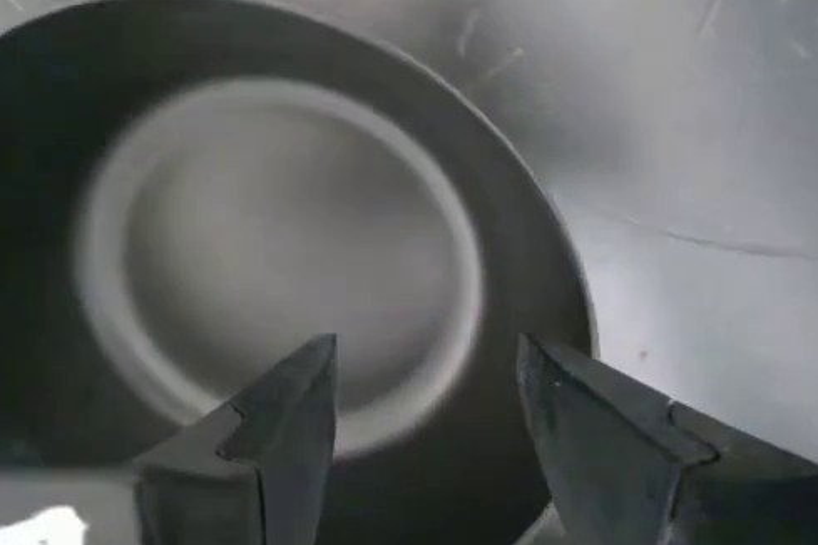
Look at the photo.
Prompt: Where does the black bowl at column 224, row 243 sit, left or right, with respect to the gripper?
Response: left

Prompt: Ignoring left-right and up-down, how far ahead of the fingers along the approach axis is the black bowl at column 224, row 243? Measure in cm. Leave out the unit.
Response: 6.9

